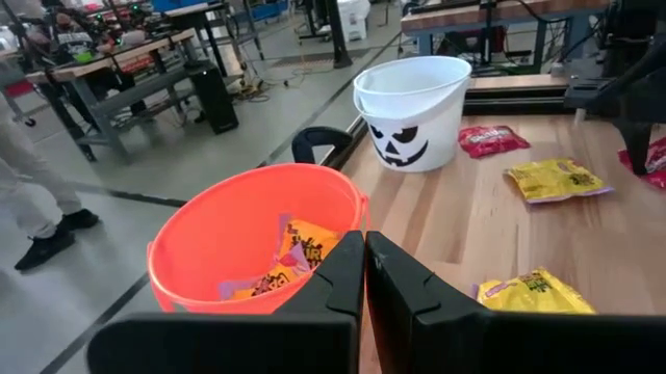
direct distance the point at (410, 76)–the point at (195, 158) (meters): 2.65
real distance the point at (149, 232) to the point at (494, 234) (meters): 2.12
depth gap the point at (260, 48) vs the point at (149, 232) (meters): 3.38
